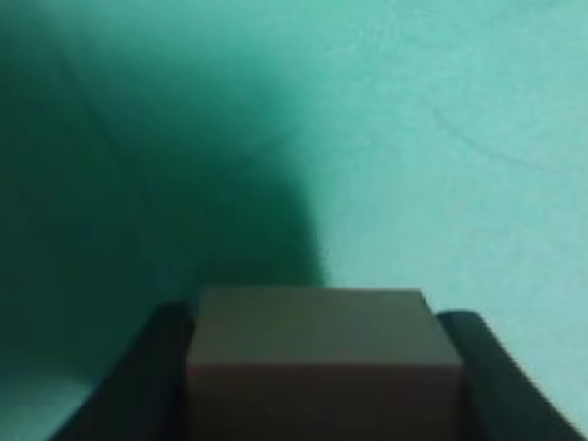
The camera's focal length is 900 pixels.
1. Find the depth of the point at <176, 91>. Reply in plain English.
The camera is separated from the point at <176, 91> by 5.5 inches.
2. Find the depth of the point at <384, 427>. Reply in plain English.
The camera is separated from the point at <384, 427> by 4.0 inches.
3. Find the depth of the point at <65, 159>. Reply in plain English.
The camera is separated from the point at <65, 159> by 5.4 inches.
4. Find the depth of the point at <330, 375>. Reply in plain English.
The camera is separated from the point at <330, 375> by 3.9 inches.
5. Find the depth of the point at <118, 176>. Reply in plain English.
The camera is separated from the point at <118, 176> by 5.5 inches.
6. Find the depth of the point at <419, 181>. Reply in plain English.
The camera is separated from the point at <419, 181> by 5.8 inches.
